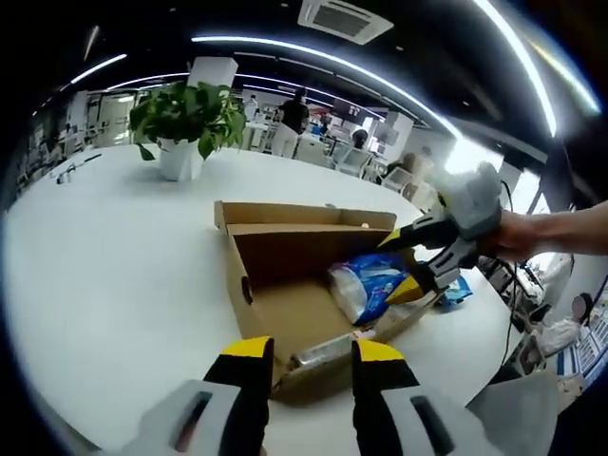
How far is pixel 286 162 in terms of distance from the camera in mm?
915

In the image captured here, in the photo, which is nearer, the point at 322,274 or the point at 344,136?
the point at 322,274

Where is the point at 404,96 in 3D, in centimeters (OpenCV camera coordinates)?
(210.6, -349.7, 327.9)

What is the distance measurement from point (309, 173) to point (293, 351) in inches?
31.75

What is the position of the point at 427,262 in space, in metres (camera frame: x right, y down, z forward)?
(0.140, 0.018, 0.215)

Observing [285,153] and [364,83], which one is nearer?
[285,153]

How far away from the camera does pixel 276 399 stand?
157mm

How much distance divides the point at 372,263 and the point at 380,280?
0.04 meters

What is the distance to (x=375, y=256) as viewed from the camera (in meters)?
0.33

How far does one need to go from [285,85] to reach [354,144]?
424.2 cm

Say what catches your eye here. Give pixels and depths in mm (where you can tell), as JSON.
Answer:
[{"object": "blue soft packet", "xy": [457, 291], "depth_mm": 368}, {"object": "open cardboard shoe box", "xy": [284, 253], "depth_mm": 260}, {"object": "potted green plant", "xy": [180, 128], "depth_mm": 336}, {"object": "broad white worktop", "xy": [104, 267]}]

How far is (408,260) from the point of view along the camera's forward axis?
1.083ft

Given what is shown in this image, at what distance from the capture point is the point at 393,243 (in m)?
0.29

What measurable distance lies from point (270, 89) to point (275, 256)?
6.45 m

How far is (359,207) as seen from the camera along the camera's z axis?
0.69 metres

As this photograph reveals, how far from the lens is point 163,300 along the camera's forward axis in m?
0.20

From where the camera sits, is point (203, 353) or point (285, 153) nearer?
point (203, 353)

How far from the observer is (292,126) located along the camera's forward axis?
234.4 cm
